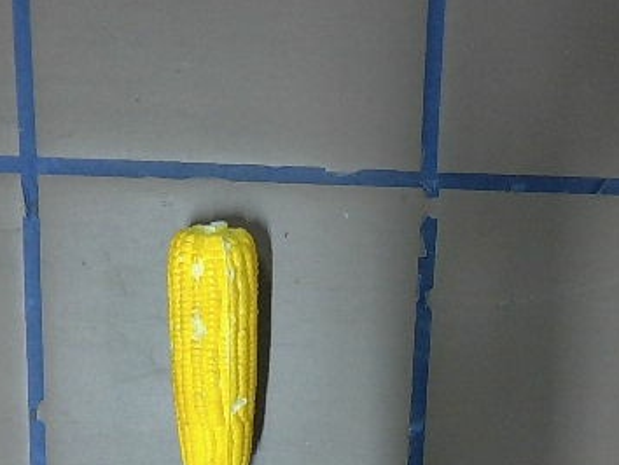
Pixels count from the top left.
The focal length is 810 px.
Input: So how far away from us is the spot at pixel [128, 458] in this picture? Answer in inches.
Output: Maybe 20.1 in.
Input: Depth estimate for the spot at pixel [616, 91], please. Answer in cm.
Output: Looks like 47.2 cm.
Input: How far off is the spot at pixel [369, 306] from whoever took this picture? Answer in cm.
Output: About 49.3 cm from the camera.
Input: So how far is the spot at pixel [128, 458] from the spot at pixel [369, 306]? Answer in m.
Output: Roughly 0.182 m in a straight line.
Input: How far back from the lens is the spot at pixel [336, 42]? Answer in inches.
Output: Roughly 18.8 in.
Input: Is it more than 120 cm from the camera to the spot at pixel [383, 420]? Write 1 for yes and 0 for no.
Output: 0
